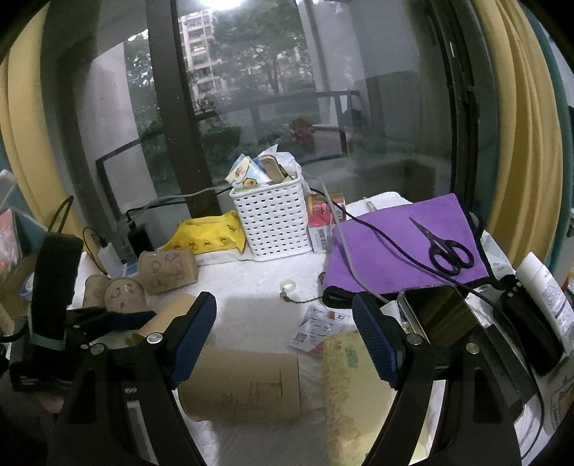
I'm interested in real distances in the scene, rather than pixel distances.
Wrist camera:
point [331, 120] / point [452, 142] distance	509 mm.
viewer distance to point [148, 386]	47 mm.
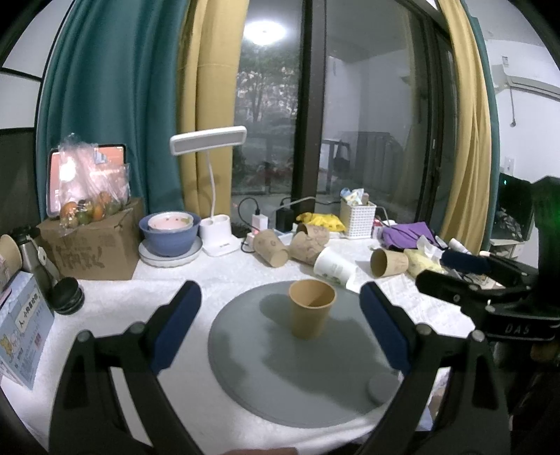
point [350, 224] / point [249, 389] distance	571 mm.
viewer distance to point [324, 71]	600 mm.
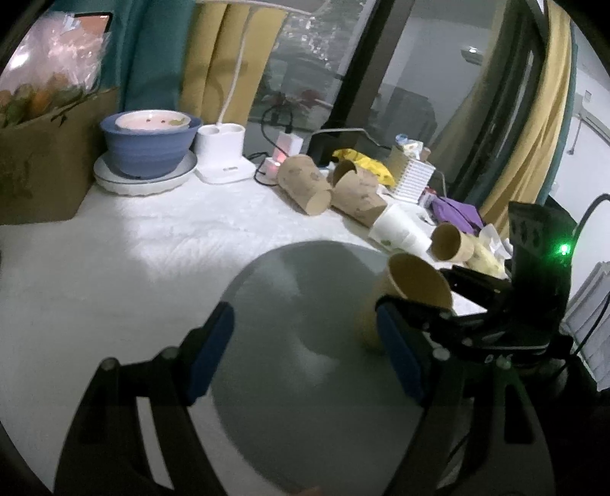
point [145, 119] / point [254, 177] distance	231 mm.
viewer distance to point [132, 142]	212 mm.
